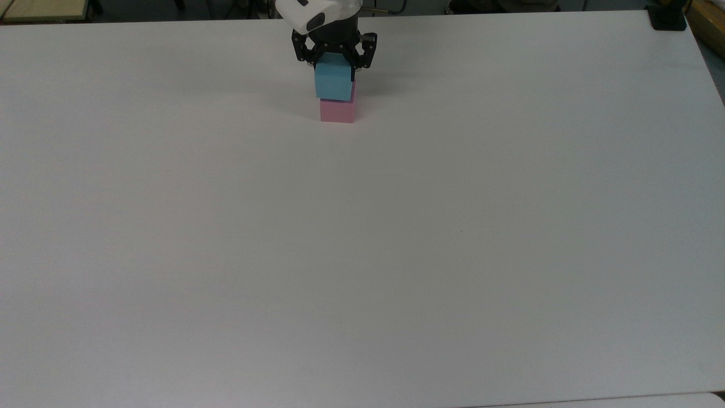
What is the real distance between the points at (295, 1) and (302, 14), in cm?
2.3
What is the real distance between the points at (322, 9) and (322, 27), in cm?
6.1
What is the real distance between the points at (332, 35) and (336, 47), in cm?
6.2
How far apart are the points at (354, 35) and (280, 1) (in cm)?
14.1
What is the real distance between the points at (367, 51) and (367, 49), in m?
0.006
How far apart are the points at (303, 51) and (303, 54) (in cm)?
0.8
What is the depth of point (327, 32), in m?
0.78
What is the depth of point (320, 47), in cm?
83.1
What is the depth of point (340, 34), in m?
0.78
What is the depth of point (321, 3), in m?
0.71
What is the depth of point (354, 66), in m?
0.88
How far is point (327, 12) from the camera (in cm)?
71.7
